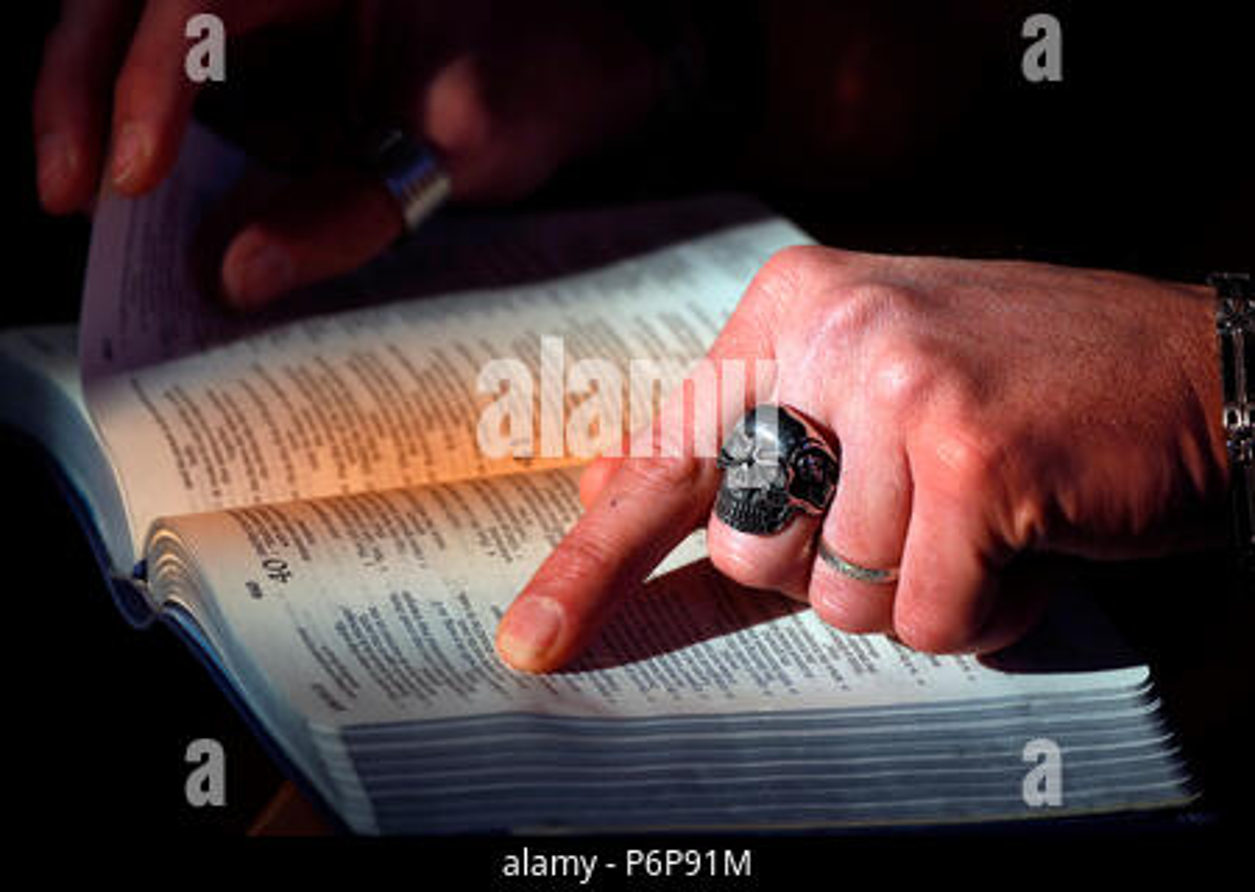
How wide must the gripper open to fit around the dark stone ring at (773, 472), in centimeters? That'd be about 2.4 centimeters.
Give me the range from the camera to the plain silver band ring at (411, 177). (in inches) The plain silver band ring at (411, 177) sits about 19.5 inches away.
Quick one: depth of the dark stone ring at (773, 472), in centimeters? Looks like 36.0 centimeters.
